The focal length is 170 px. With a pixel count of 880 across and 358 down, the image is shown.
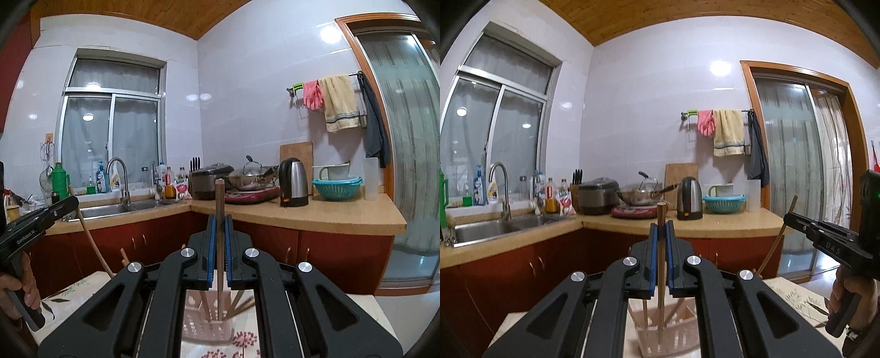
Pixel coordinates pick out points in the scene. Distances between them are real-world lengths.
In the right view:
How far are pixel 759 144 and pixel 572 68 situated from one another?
1.997m

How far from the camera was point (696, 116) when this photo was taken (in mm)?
1221

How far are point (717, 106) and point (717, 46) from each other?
0.732 m

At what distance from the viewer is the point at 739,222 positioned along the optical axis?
2.528ft

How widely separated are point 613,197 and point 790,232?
1072 mm

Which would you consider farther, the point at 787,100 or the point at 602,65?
the point at 602,65

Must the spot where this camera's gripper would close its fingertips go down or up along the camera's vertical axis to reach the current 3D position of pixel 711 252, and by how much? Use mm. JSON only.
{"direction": "down", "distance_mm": 271}

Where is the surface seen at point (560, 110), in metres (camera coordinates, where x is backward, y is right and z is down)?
(-1.318, -0.985, -0.734)

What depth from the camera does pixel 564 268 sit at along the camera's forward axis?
0.723 meters

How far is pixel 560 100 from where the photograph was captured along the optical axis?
1.297 metres

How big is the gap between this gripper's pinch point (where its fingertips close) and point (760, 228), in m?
0.677

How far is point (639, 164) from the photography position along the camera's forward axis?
1.411 meters

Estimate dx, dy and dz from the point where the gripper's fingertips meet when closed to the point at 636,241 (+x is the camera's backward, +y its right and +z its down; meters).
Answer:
(-0.684, -0.126, 0.247)

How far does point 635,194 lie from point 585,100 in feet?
4.492

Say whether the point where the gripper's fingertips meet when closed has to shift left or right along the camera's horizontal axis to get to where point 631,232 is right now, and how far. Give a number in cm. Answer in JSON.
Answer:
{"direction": "left", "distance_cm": 14.9}

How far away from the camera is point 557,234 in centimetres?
71.4

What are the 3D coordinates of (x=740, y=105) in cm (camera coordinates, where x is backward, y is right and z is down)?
(-115.3, 64.2, -64.4)

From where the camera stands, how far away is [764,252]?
0.631m

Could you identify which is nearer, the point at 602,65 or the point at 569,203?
the point at 569,203

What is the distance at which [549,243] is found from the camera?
65.6 cm

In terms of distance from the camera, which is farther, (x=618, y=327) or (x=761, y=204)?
(x=761, y=204)

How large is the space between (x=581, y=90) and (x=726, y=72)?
5.081ft

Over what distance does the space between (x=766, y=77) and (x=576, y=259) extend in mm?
2161

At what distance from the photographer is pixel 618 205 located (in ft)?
3.755

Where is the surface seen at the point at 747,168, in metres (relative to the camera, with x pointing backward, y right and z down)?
(-1.153, 0.651, -0.126)

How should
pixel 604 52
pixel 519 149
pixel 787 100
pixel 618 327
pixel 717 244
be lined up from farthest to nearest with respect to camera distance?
pixel 604 52, pixel 787 100, pixel 519 149, pixel 717 244, pixel 618 327

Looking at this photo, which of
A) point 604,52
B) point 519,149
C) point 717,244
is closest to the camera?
point 717,244
